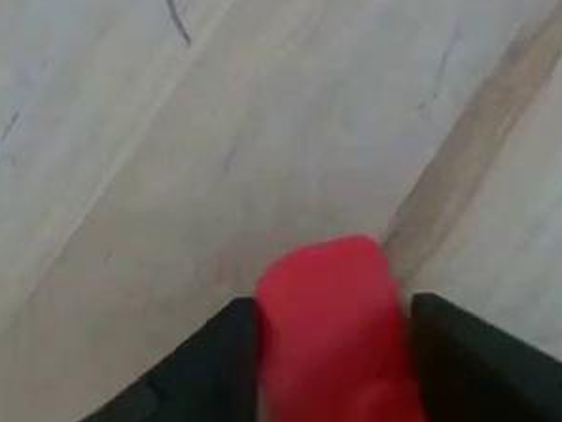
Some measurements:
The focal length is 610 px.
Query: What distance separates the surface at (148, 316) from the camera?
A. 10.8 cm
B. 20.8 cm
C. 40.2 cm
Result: A
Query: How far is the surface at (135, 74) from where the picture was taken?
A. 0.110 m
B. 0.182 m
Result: A
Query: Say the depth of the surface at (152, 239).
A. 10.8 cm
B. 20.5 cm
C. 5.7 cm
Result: A
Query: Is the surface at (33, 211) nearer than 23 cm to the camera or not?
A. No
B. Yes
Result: B
